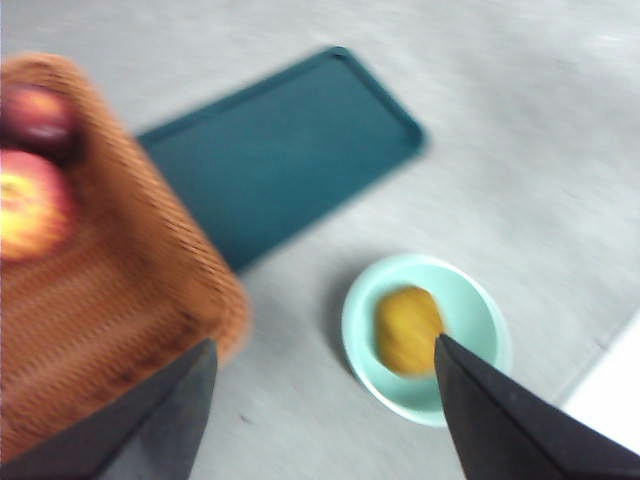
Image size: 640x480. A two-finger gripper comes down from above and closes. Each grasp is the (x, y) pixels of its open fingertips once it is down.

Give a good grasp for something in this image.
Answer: [[371, 266], [437, 343]]

